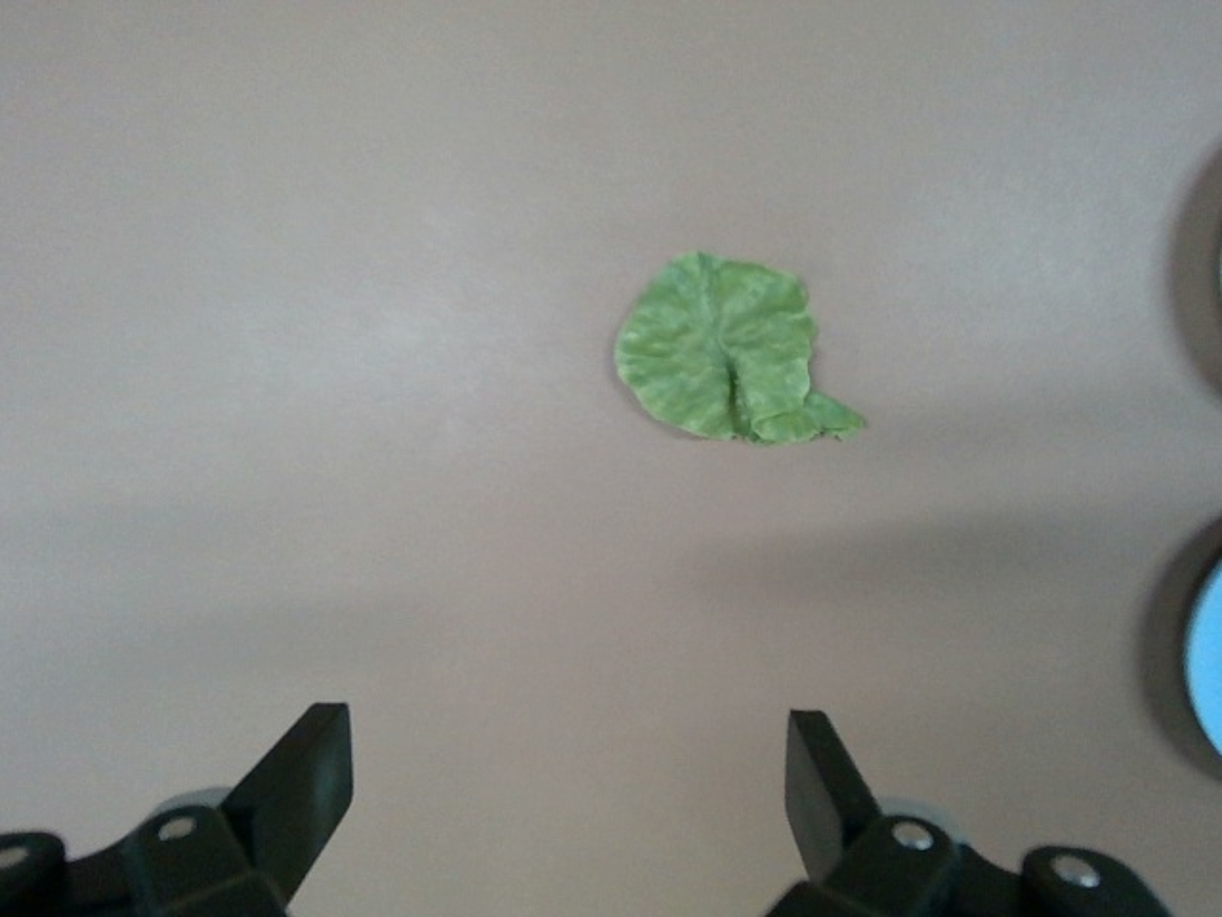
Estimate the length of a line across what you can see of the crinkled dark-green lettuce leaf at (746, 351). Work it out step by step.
Real span ≈ 9.9 cm
Edge pixels: (728, 438), (765, 268)
Span in the image = √((765 − 728)² + (438 − 268)²) = 174 px
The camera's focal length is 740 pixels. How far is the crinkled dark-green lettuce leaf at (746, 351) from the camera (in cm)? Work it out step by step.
Depth = focal length × real span / span in the image = 740 × 9.9 / 174 = 42.1 cm
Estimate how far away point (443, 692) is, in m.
0.471
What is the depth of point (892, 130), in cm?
41.0
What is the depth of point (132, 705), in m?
0.488
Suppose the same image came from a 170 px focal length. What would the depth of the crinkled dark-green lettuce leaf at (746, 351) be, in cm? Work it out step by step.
Depth = focal length × real span / span in the image = 170 × 9.9 / 174 = 9.7 cm
